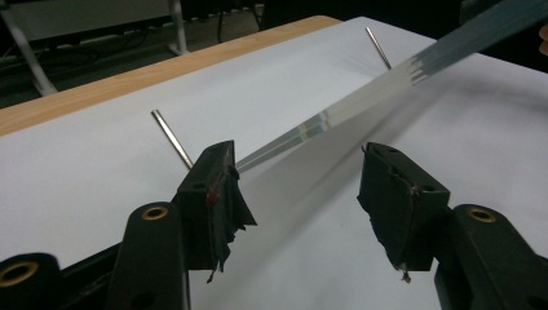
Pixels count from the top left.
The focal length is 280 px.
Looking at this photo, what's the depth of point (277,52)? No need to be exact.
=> 0.43 metres
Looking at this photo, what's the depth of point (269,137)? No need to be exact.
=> 0.28 metres
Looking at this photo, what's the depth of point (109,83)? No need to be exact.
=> 0.37 metres
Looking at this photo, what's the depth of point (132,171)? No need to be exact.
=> 0.23 metres
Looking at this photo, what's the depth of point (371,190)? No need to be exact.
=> 0.09 metres
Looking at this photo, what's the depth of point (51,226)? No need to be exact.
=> 0.19 metres
